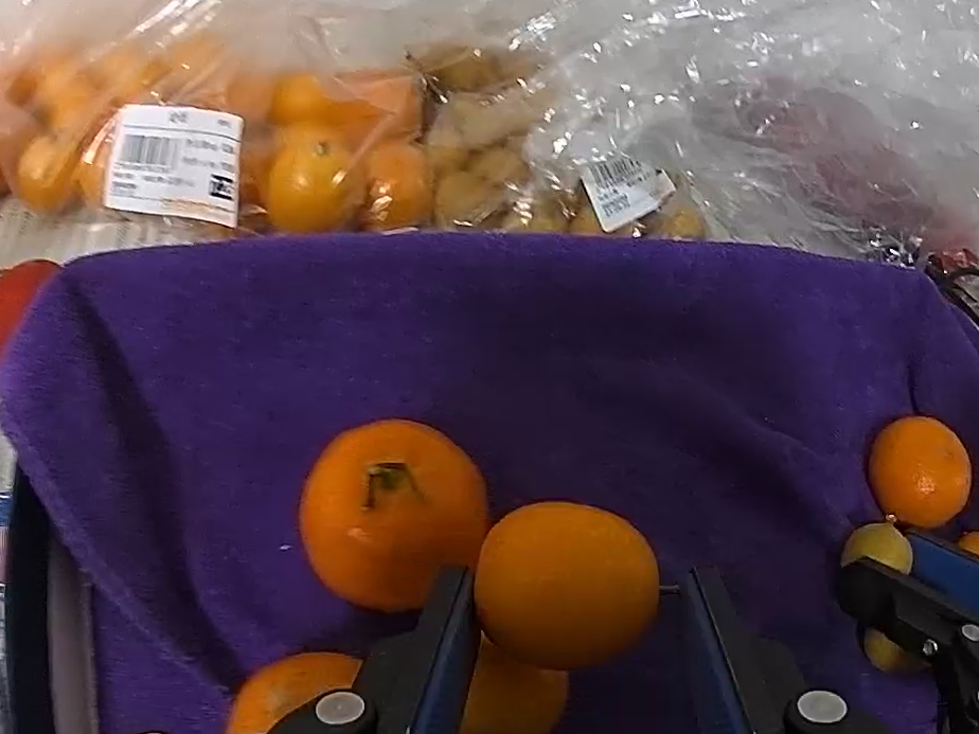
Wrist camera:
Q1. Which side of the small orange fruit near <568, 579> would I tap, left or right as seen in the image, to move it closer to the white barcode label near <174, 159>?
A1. Right

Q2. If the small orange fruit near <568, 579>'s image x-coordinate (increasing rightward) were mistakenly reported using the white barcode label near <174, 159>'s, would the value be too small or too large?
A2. Too small

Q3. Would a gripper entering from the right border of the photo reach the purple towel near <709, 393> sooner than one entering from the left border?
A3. Yes

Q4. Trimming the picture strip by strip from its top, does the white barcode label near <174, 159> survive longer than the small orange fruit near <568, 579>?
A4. No

